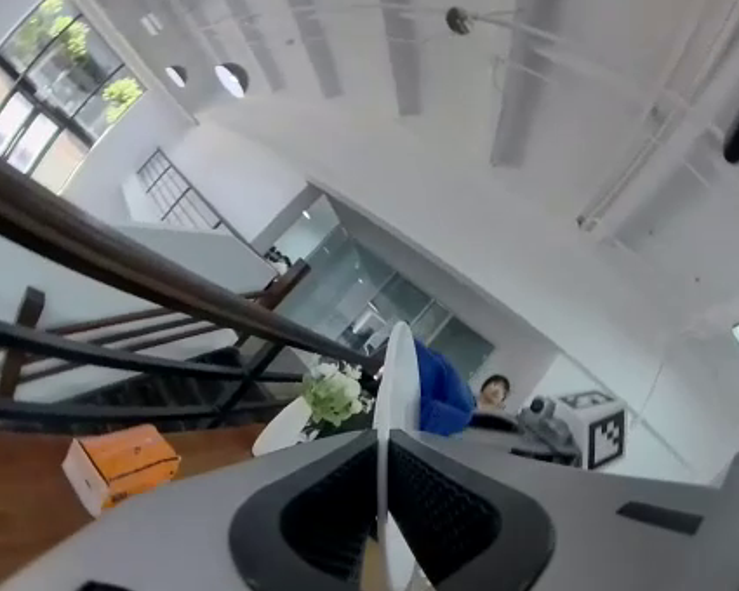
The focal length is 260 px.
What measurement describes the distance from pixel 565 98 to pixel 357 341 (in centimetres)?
427.7

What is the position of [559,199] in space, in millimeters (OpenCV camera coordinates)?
(2057, -1074, 2396)

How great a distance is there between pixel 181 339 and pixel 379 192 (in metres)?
2.605

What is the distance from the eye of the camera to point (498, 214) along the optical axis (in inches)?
98.83

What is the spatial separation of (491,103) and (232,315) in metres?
2.797

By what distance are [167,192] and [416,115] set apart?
15.466 ft

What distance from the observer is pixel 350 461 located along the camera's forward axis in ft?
0.275

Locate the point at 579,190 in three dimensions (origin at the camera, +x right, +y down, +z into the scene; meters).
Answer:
(2.118, -1.089, 2.124)

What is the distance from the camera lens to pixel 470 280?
2.386 m

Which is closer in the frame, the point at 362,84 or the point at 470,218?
the point at 470,218

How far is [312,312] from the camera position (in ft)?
16.013

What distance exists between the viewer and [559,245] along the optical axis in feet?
7.403

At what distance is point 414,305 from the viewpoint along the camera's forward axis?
14.618 ft

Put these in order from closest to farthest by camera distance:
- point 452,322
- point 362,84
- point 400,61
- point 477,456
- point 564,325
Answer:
point 477,456, point 564,325, point 400,61, point 362,84, point 452,322

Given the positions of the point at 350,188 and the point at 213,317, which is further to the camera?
the point at 350,188

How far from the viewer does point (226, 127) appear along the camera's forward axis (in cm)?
448.5

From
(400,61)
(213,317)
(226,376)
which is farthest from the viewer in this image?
(400,61)

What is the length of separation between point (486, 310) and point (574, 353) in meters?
1.706

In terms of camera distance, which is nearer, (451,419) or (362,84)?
(451,419)

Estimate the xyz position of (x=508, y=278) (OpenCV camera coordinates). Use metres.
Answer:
(1.304, -0.162, 2.281)

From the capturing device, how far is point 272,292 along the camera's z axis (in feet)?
9.113

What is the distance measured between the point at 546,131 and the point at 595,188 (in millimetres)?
733

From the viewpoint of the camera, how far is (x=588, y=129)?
164.2cm
